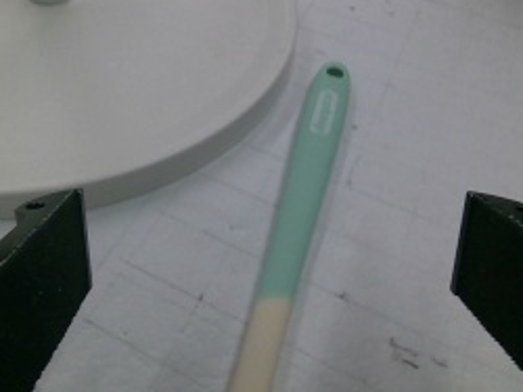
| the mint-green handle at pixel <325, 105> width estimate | 1.4cm |
